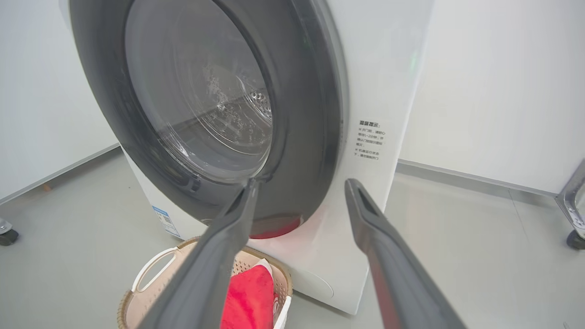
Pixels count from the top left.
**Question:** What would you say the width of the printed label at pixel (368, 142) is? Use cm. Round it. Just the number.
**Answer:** 3

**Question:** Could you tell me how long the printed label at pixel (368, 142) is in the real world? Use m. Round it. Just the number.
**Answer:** 0.04

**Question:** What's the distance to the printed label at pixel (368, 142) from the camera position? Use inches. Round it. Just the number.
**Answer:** 10

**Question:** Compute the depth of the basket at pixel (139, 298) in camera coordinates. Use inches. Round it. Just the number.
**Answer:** 16

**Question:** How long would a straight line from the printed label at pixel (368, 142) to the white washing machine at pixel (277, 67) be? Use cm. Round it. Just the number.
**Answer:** 12

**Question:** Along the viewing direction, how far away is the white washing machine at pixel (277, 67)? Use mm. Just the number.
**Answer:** 217

